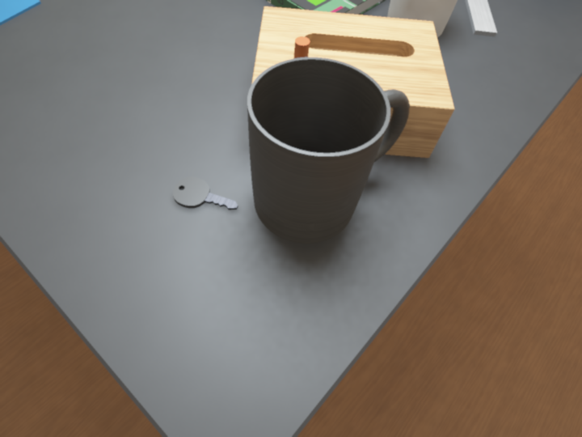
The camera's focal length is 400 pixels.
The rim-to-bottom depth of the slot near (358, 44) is 0.012 metres.
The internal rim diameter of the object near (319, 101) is 0.067 metres.
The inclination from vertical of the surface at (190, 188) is 90°.
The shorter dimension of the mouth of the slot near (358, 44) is 0.019 metres.
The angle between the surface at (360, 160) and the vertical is 0°.
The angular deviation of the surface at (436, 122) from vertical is 0°.
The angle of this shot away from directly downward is 33°.
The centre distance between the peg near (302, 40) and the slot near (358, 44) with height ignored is 0.057 metres.
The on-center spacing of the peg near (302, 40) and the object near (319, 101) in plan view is 0.067 metres.
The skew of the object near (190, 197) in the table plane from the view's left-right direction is 19°.
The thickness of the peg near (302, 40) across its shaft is 0.009 metres.
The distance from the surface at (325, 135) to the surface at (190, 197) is 0.097 metres.
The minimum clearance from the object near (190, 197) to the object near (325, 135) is 0.011 metres.
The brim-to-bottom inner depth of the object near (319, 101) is 0.080 metres.
